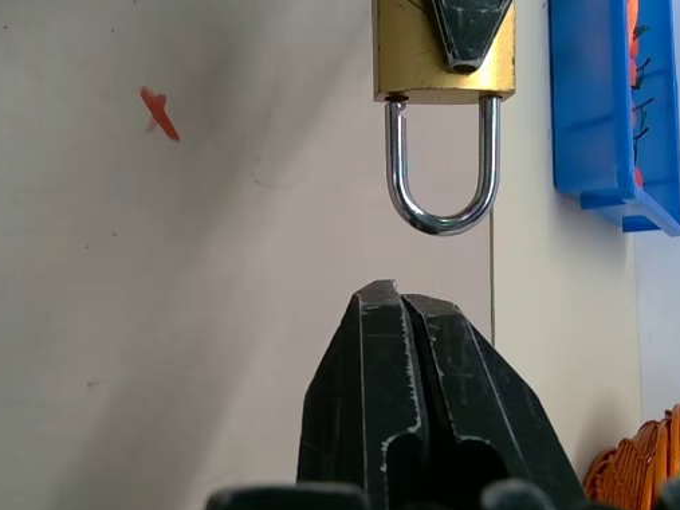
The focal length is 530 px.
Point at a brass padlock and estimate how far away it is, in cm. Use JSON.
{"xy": [423, 67], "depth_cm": 9.3}
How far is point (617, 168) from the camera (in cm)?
36.9
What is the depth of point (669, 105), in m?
0.53
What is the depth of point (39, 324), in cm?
12.0
